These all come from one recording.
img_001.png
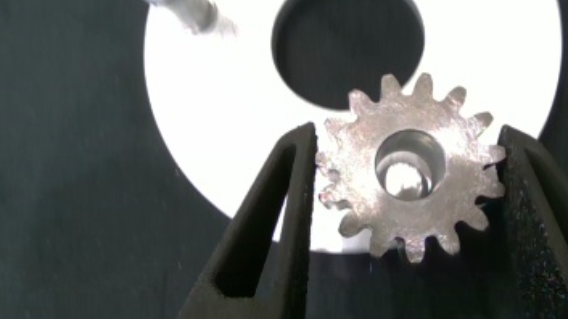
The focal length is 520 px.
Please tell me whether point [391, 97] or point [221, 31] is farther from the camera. Point [221, 31] sits farther back.
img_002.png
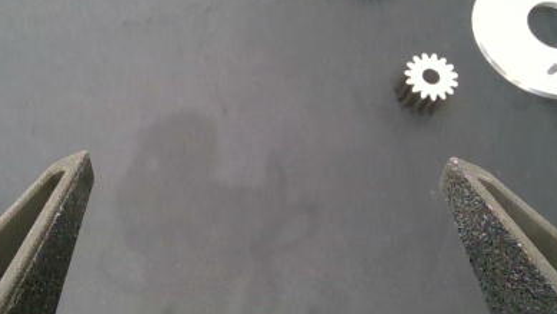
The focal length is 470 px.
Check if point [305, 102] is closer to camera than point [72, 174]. no
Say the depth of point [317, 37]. It's about 42.2cm away.
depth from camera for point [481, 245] It's 11.1cm away.
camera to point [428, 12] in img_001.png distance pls Somewhere near 16.7cm.
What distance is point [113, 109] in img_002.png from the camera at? Depth: 37.6cm.
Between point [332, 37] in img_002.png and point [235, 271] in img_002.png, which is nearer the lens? Point [235, 271] in img_002.png, it seems.
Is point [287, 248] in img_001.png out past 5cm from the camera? yes
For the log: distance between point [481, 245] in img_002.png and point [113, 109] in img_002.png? roughly 32.8cm
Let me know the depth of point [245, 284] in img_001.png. About 8.9cm from the camera.
